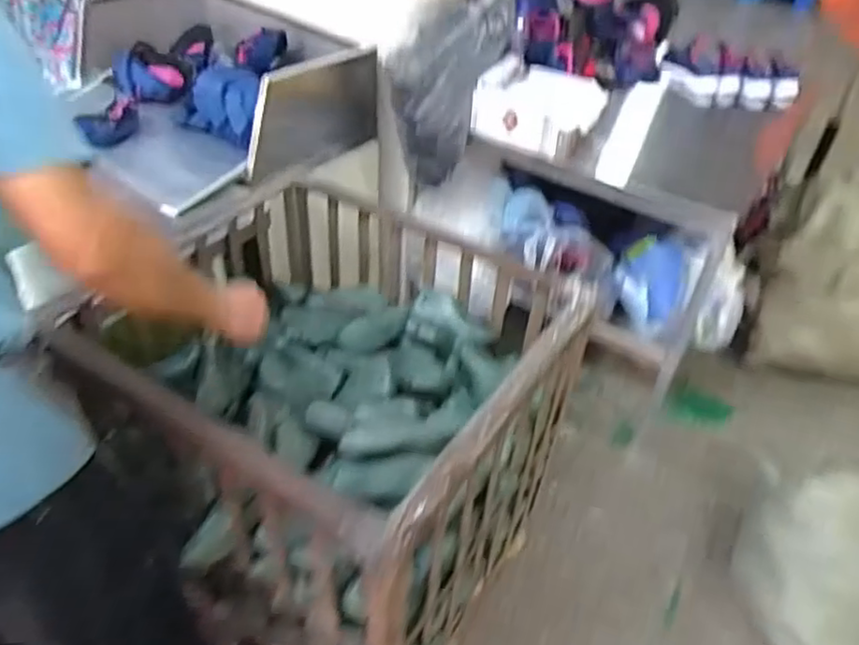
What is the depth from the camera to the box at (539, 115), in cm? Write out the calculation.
Edges: (475, 88), (594, 128)
True size across the line of sight: about 30.3 cm
Apparent size = sqrt((594 - 475)^2 + (128 - 88)^2) = 126 px
Focal length: about 670 px
Depth = focal length * true size / apparent size = 670 * 30.3 / 126 = 161.1 cm
